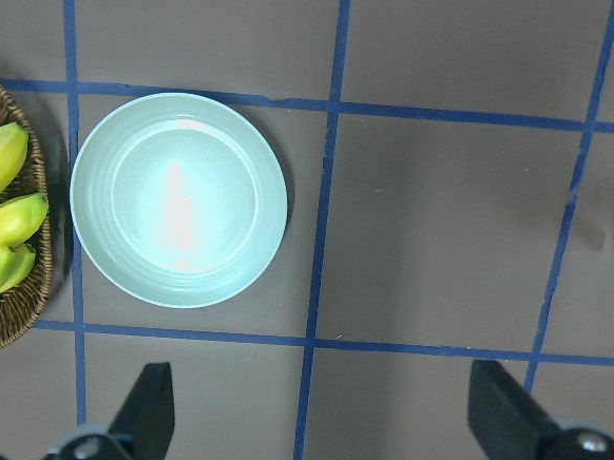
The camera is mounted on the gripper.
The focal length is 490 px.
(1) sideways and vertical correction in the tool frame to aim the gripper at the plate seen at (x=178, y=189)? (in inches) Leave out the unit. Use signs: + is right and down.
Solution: [-4.7, -1.3]
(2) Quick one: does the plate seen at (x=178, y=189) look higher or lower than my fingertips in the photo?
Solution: higher
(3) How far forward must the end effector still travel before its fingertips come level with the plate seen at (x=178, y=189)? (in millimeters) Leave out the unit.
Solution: 315
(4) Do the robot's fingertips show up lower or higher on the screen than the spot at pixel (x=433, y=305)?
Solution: lower
